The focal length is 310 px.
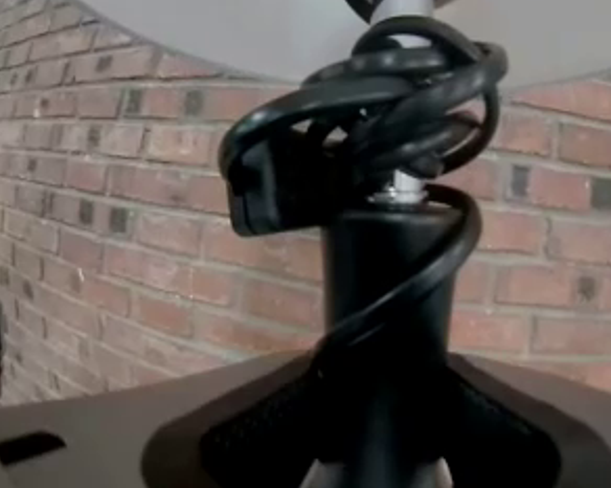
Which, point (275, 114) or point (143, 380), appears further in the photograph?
point (143, 380)

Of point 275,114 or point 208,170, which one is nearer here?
point 275,114

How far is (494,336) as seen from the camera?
12.93 inches

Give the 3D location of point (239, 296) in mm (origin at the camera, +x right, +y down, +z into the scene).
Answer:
(-85, 68, 418)

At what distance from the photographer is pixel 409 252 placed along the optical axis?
0.072 metres

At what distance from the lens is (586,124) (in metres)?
0.263

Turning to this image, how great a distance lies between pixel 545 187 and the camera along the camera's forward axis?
0.291 meters

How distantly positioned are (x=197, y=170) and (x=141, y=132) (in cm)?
12.2

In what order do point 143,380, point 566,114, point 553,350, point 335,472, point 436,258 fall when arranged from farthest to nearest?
1. point 143,380
2. point 553,350
3. point 566,114
4. point 335,472
5. point 436,258

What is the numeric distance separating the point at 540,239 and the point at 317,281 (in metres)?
0.272

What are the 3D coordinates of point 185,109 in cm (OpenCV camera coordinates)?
(-17.3, -17.9, 41.6)

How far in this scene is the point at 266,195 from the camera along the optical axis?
0.083 meters

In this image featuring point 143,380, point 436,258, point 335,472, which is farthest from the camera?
point 143,380

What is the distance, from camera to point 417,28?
2.51 inches

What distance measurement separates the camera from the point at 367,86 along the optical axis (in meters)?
0.065

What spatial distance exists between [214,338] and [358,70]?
0.430m

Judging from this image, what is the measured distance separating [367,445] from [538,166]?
0.350m

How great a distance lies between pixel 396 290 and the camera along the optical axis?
0.075 metres

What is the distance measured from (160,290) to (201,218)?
127mm

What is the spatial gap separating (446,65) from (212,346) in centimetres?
45.1

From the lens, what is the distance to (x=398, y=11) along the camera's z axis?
0.228ft

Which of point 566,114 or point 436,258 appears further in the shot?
point 566,114

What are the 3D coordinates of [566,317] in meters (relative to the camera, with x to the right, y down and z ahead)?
(0.306, 0.100, 0.299)
